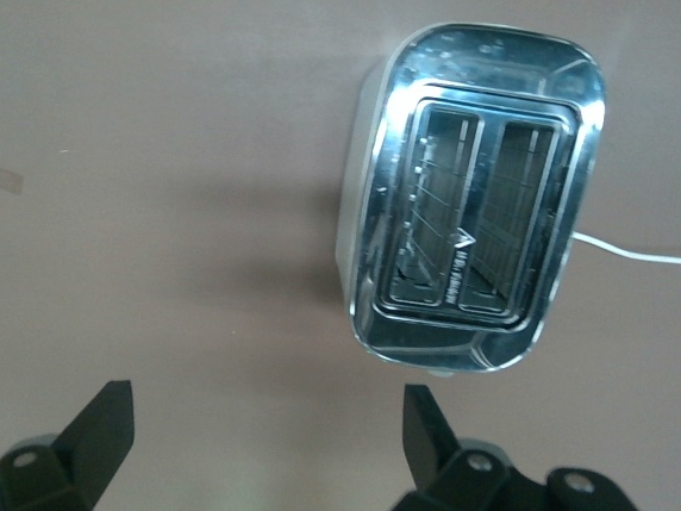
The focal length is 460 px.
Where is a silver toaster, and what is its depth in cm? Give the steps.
Location: (473, 195)
Edges: (421, 368), (500, 25)
Size in the image = sqrt((500 - 421)**2 + (368 - 25)**2) = 352 px
True size ~ 24.9 cm
Depth = focal length * true size / size in the image = 460 * 24.9 / 352 = 32.5 cm
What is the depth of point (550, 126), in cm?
31.1
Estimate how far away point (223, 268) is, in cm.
52.9
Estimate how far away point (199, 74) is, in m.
0.480
